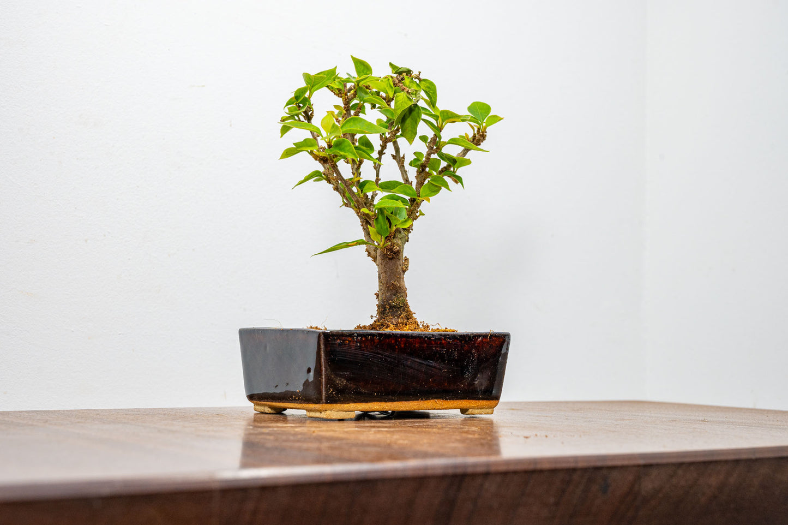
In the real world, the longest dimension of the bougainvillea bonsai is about 161 millimeters.
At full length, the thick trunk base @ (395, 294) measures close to 52 millimeters.
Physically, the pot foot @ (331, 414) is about 26 millimeters in length.
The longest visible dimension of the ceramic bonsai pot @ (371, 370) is 146 millimeters.
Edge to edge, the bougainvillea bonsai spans 113 millimeters.
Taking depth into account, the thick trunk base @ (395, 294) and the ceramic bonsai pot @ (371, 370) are 64 millimeters apart.
